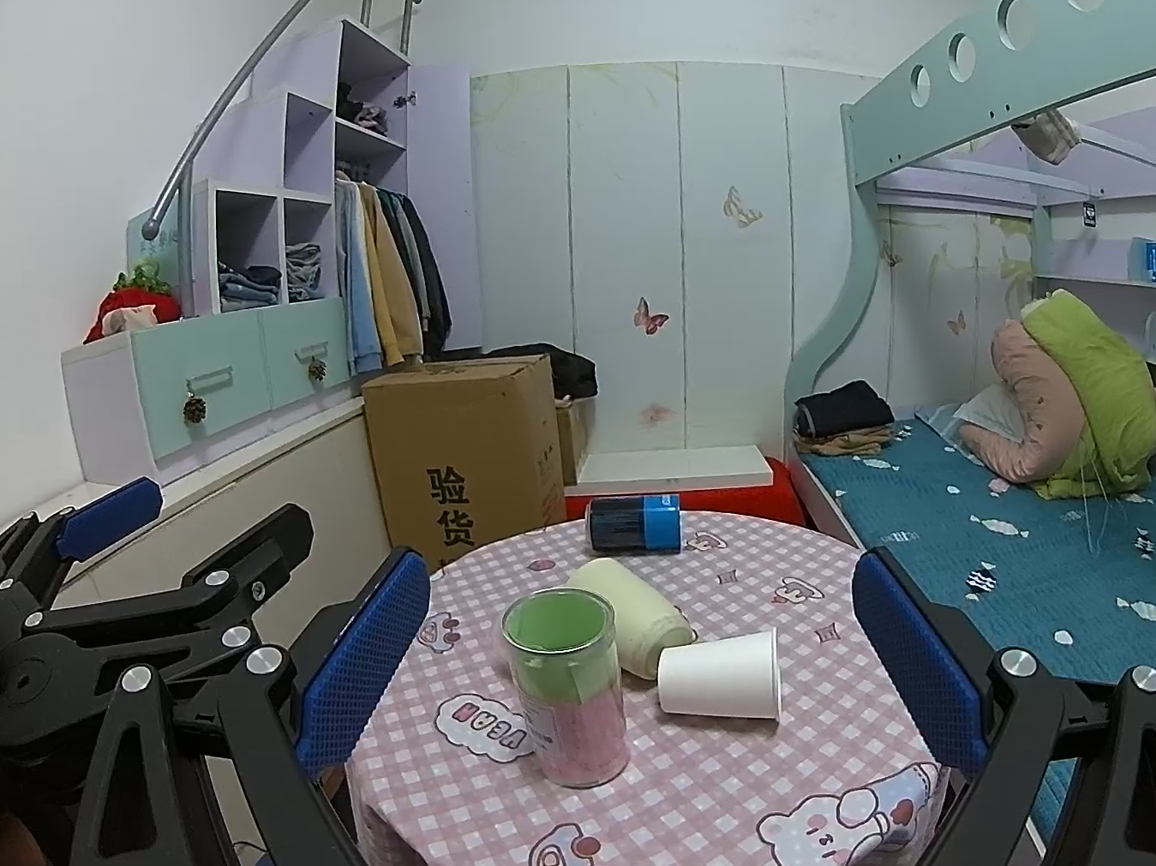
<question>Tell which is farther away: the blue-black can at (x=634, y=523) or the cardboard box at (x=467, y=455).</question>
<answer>cardboard box</answer>
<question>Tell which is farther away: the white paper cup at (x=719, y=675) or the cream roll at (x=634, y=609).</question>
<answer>cream roll</answer>
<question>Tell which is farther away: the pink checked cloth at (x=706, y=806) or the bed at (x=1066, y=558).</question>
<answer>bed</answer>
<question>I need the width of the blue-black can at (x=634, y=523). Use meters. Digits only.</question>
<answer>0.070</answer>
